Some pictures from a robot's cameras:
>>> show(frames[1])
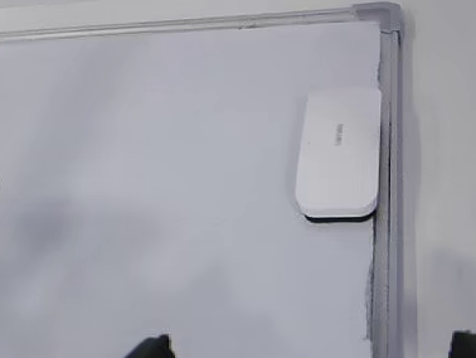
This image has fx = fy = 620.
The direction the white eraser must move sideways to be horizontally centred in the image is left.
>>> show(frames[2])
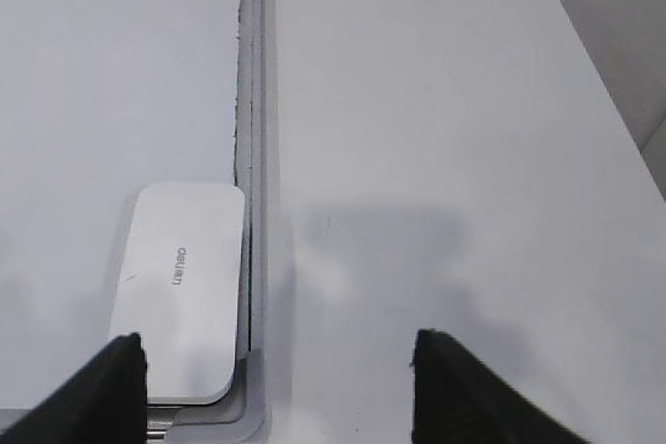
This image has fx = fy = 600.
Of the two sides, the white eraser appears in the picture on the left.
